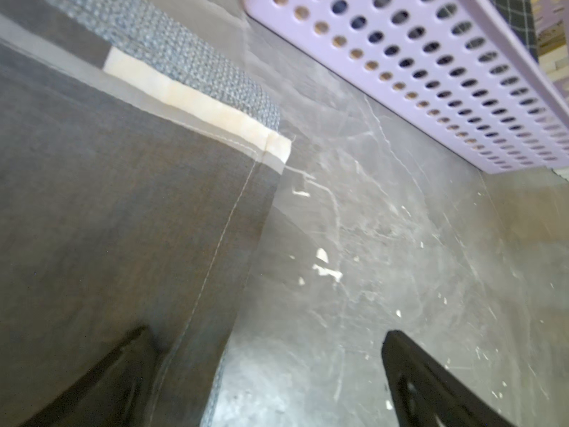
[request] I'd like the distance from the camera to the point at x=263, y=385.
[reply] 13 centimeters
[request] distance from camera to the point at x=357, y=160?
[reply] 18 centimeters
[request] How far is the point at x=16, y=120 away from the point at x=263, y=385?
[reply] 15 centimeters
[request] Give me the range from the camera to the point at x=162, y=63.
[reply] 10 centimeters
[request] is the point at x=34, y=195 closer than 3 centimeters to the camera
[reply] no
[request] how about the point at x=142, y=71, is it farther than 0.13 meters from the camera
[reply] no
